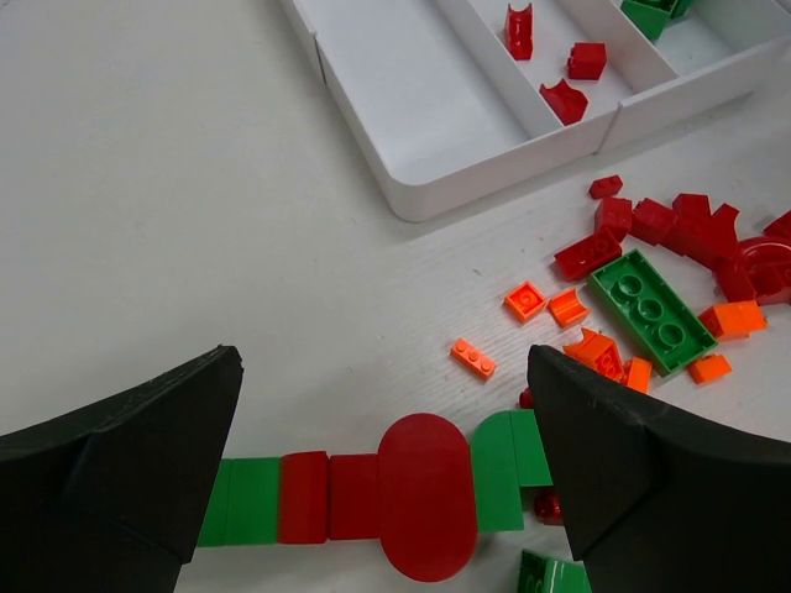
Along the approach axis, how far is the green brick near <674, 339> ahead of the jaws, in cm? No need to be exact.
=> 6cm ahead.
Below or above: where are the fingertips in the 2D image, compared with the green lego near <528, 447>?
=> In the 2D image, the fingertips are above the green lego near <528, 447>.
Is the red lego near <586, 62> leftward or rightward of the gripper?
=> Right, judging by the image.
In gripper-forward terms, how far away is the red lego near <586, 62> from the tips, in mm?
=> Approx. 235mm.
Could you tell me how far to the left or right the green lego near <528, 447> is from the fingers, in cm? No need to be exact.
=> Estimate: 6cm right.
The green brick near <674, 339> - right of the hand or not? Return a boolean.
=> true
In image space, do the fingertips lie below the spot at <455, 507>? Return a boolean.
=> False.
